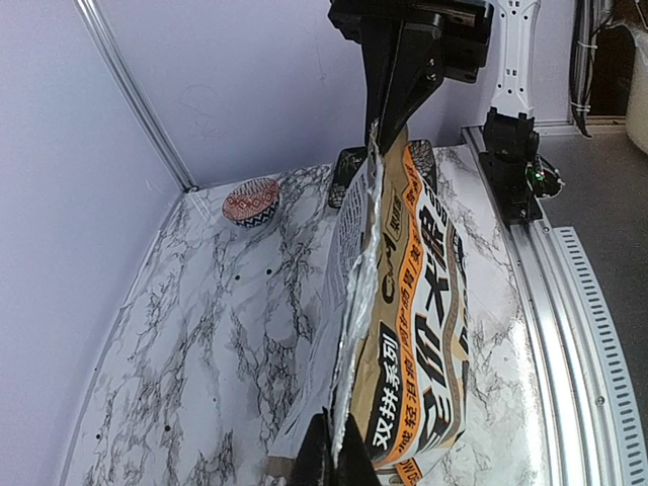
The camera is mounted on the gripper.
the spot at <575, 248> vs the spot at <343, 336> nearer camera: The spot at <343, 336>.
